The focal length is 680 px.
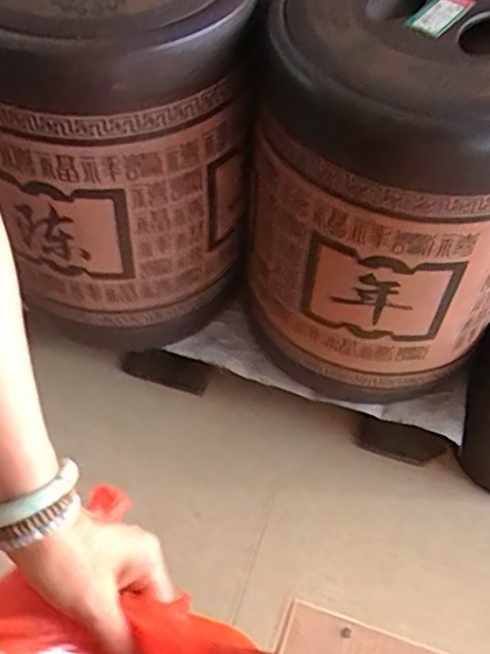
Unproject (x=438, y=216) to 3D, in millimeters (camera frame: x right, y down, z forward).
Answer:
(204, -116, 707)

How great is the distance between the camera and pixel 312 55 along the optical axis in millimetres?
691

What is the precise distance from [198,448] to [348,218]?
0.515m

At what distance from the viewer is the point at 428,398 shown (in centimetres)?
104.0

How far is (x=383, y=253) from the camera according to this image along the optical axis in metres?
0.764

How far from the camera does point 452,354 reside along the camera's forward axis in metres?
0.928

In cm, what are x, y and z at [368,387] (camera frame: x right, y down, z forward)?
(18.5, 9.0, 100.0)

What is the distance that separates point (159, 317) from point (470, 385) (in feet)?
1.634

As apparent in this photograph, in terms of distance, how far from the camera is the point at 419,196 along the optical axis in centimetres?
68.7

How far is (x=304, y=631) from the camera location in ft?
1.297

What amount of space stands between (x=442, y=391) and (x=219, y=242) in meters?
0.426

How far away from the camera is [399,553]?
1.054 meters

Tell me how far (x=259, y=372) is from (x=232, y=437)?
0.131 metres

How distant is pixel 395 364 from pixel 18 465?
0.652m

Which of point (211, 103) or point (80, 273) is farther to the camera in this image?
point (80, 273)

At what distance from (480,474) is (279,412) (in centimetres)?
37.1

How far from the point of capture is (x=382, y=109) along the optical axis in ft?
2.109

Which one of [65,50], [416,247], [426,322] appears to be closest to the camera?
[65,50]

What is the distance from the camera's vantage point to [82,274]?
0.908 meters

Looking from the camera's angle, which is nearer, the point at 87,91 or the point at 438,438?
the point at 87,91

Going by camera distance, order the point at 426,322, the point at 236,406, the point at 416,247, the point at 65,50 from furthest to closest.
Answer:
the point at 236,406 → the point at 426,322 → the point at 416,247 → the point at 65,50

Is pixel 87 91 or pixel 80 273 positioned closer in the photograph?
pixel 87 91

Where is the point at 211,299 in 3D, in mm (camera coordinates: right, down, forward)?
(-51, -41, 1042)
